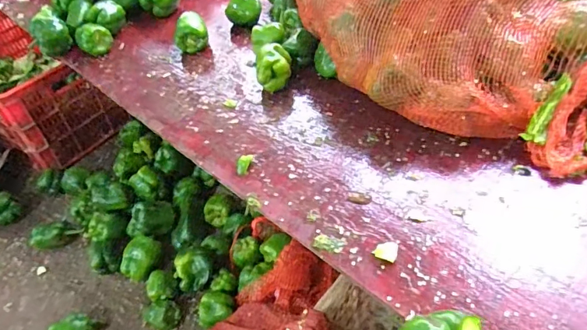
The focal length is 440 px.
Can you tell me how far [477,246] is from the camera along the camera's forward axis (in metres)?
0.548

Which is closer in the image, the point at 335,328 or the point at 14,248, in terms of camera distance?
the point at 335,328

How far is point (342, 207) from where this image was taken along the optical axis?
61.2 cm

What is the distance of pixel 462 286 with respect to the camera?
51.1 centimetres

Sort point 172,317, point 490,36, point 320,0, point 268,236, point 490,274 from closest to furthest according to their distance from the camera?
1. point 490,274
2. point 490,36
3. point 320,0
4. point 172,317
5. point 268,236

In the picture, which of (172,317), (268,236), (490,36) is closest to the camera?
(490,36)

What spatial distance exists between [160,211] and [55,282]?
0.867 ft

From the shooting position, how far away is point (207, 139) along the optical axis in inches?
29.21

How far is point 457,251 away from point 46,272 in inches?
32.93

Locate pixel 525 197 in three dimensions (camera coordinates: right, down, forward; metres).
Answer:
(0.311, 0.043, 0.592)

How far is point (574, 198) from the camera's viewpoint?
0.581m

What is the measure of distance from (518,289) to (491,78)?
30.1 centimetres

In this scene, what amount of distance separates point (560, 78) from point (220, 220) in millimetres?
695

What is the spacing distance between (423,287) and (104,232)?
2.307ft

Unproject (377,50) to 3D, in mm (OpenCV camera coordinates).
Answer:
(128, -172, 669)

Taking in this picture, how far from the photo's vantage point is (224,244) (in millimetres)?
954

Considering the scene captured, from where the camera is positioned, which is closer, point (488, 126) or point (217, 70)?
point (488, 126)

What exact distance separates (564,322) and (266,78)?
557mm

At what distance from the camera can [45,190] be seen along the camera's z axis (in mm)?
1069

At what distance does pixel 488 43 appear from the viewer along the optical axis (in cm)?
63.3

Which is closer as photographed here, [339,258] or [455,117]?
[339,258]

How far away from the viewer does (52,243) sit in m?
0.973

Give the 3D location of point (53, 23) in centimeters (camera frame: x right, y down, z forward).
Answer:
(-49.3, -29.0, 90.8)
